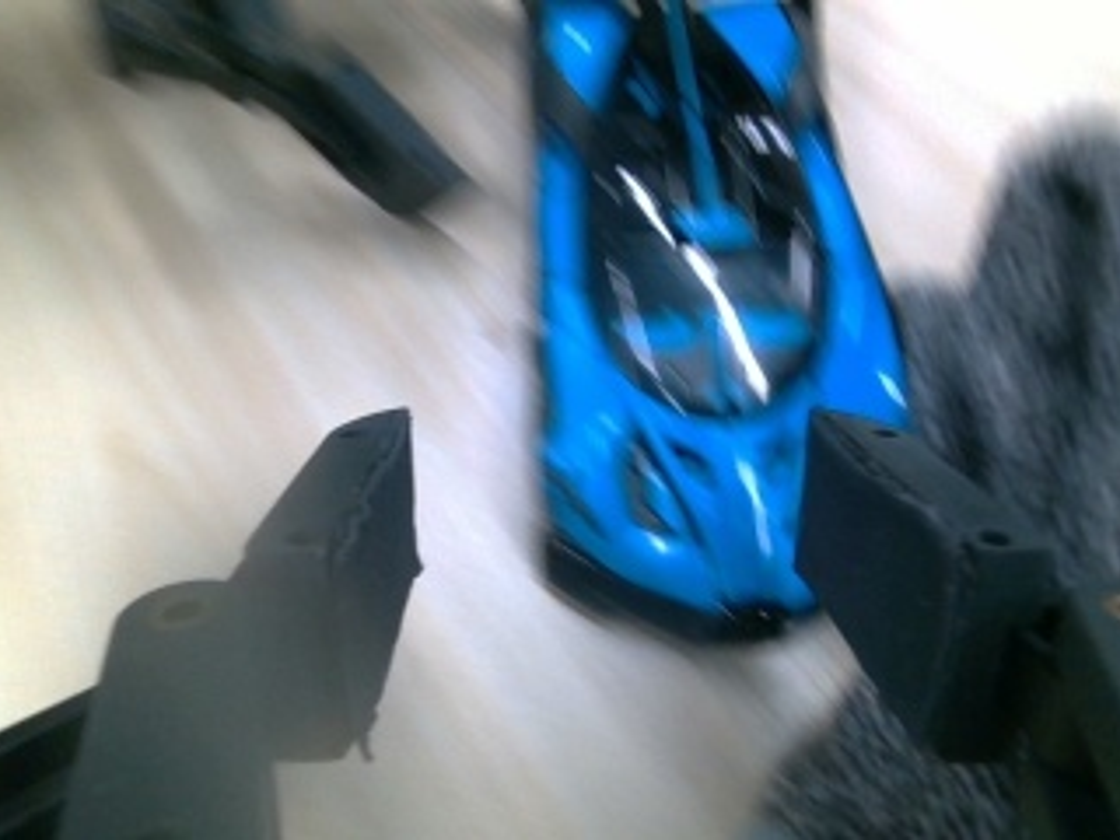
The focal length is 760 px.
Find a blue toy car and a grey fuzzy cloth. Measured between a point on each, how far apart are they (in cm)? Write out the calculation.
Blue toy car: pixel (715, 323), depth ≈ 13.4 cm
Grey fuzzy cloth: pixel (1097, 362), depth ≈ 13.4 cm
Difference in the image plane ≈ 6.8 cm
Depth difference = 13.4 - 13.4 = 0.0 cm
Distance = sqrt(difference in the image plane^2 + depth difference^2) = sqrt(6.8^2 + 0.0^2) = 6.8 cm
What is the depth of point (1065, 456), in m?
0.125
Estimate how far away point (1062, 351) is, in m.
0.138
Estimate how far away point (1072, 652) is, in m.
0.062
